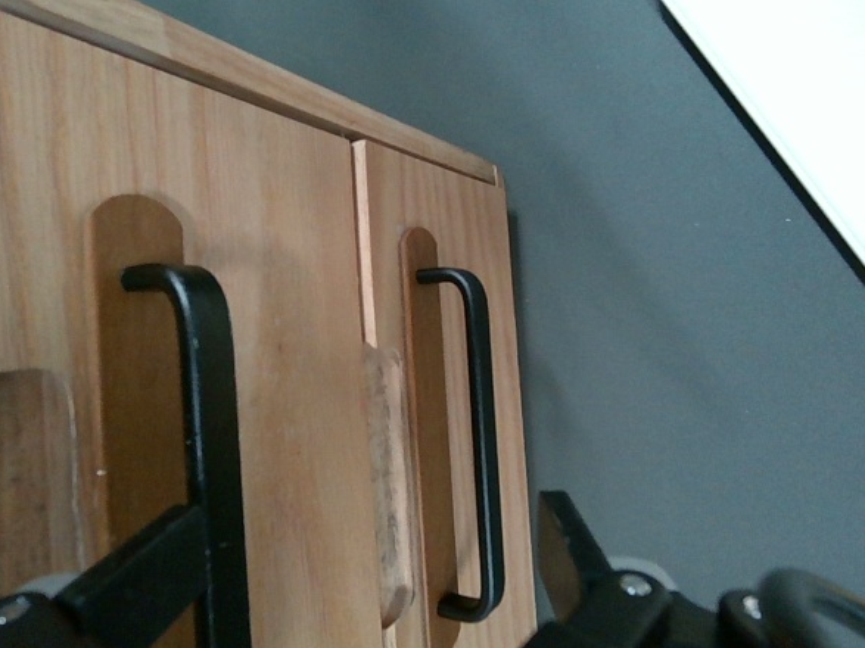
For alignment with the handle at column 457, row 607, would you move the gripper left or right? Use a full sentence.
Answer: Compared with the jaws, the handle at column 457, row 607 is off to the right.
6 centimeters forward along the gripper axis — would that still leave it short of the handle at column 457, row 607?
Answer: yes
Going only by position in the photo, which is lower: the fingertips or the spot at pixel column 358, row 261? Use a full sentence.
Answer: The fingertips are lower in the photo.
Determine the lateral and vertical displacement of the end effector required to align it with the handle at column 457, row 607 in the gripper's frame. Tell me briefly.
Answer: Shift 3.6 centimeters right and 10.2 centimeters down.
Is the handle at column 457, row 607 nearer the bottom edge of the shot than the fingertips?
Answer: Yes.
